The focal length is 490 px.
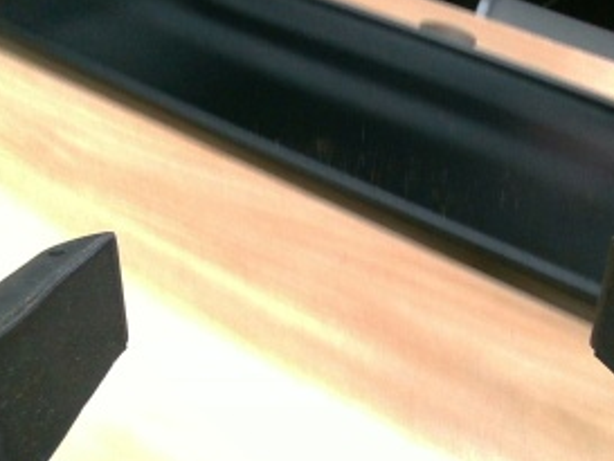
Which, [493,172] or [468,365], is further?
[493,172]

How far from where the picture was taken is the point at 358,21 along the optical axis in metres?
0.368

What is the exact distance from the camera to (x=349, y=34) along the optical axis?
0.344 m

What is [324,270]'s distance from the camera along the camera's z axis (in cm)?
18.4

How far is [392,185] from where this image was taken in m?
0.223

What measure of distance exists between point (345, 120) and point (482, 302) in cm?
11.9

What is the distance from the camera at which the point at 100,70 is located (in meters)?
0.245

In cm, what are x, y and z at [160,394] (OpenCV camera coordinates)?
(-4.1, 4.6, 13.8)

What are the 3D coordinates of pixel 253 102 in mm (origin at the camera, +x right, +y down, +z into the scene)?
(-28, -67, 253)

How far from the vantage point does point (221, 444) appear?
13.1cm

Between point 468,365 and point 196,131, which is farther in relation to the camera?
point 196,131

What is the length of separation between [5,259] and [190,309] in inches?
2.46

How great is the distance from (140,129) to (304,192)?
83mm

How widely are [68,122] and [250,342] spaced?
0.459 ft

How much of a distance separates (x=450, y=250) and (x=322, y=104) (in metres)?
0.108

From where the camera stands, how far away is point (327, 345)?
161mm

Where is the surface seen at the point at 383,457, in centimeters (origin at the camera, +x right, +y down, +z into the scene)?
(2.1, 6.3, 13.7)

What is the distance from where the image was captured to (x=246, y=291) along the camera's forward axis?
0.559 ft

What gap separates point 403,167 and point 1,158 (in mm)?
173

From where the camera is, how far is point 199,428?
0.438ft
